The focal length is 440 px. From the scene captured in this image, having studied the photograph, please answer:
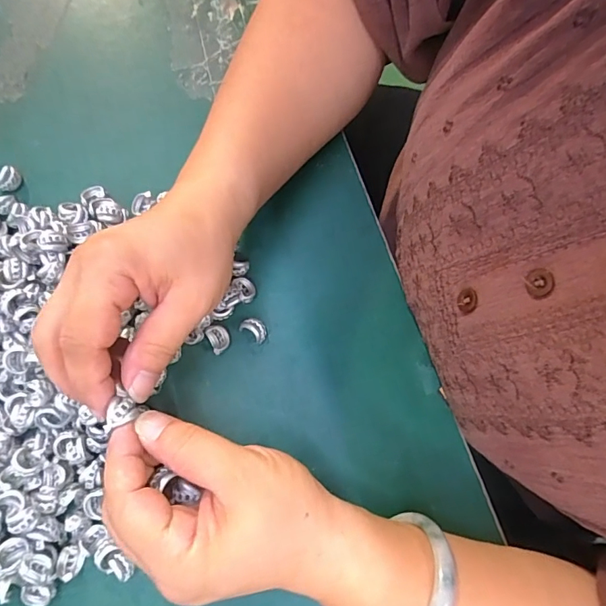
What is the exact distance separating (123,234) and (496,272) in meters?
0.180

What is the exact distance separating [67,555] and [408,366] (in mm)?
236

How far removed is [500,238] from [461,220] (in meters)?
0.022

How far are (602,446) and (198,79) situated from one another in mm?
342

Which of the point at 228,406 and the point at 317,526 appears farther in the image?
the point at 228,406

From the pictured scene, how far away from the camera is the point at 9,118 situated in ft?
1.067

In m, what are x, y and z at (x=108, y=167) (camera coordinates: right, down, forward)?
(-0.143, -0.100, 0.324)

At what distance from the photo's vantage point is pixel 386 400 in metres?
0.284

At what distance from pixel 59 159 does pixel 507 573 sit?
0.384 metres

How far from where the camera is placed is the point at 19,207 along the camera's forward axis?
0.997 ft

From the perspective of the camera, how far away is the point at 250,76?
25.5 cm

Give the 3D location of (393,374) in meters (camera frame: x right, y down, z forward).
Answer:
(0.059, 0.047, 0.286)

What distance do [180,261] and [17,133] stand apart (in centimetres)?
22.0

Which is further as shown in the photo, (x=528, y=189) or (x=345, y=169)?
(x=345, y=169)

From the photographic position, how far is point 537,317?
0.203 m

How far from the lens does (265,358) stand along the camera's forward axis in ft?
0.947

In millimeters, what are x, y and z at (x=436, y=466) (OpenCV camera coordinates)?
(82, 101, 272)

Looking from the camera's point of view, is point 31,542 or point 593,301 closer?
point 593,301

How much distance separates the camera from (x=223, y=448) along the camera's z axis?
0.195 m

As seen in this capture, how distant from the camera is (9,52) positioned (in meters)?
0.336

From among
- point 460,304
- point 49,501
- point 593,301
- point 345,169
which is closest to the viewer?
point 593,301

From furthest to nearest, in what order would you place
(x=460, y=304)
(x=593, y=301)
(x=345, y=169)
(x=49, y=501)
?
1. (x=345, y=169)
2. (x=49, y=501)
3. (x=460, y=304)
4. (x=593, y=301)

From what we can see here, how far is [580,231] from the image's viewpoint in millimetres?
193
